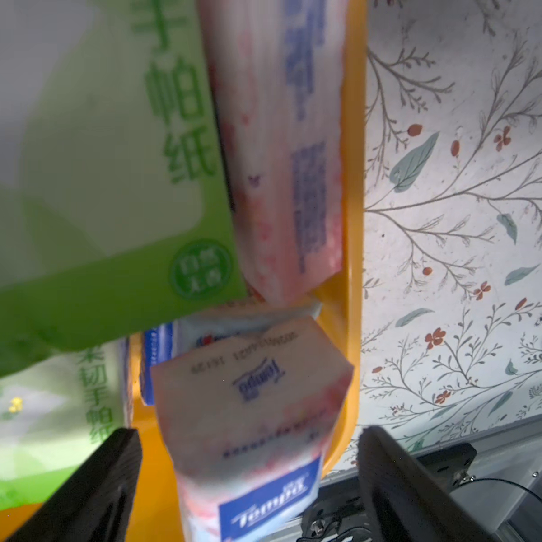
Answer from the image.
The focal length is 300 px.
**Question:** Gripper-frame vertical error to the pink packet @ [251, 398]? A rough figure will do. Use a full sentence.
**Answer:** Seen from the wrist camera, the pink packet @ [251, 398] sits off the gripper axis vertically, at 0.03 meters up.

